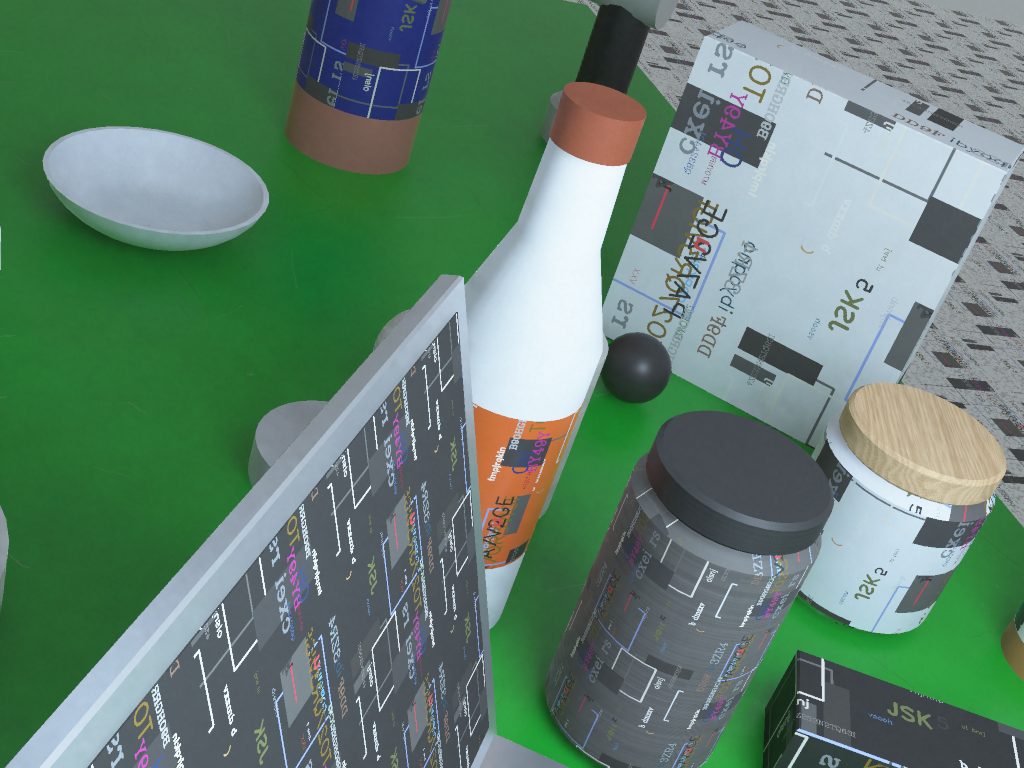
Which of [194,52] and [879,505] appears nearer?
[879,505]

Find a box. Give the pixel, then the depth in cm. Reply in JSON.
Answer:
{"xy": [800, 229], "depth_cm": 73.0}

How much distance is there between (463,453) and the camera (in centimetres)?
44.2

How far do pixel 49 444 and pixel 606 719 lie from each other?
270mm

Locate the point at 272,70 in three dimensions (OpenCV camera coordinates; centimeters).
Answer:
(-17.8, -23.3, 100.4)

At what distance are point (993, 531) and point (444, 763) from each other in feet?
1.40

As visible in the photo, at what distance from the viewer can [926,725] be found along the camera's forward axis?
545 millimetres

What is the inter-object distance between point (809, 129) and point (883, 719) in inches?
12.42

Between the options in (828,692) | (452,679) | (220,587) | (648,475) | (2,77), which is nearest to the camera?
(220,587)

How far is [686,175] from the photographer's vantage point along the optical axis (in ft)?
2.46

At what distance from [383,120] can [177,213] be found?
168mm

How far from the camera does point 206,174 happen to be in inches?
31.75

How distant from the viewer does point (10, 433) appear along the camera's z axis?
0.59 m

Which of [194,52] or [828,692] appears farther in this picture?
[194,52]

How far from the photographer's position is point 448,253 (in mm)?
845

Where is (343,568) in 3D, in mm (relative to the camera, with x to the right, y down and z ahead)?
(-44, 48, 354)

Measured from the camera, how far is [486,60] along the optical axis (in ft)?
3.79

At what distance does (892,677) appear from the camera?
2.050ft
